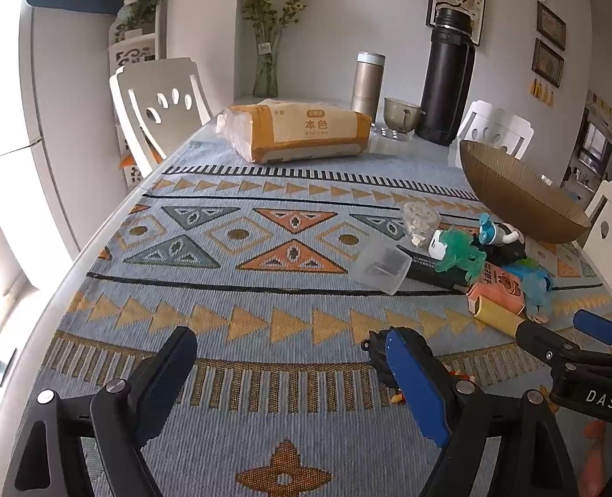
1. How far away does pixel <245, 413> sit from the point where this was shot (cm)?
Roughly 12 cm
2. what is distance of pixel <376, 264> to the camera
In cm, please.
Roughly 21 cm
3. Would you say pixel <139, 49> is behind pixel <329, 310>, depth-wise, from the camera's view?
Yes
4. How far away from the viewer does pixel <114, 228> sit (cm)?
Roughly 22 cm
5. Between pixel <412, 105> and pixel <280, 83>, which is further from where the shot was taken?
Pixel <280, 83>
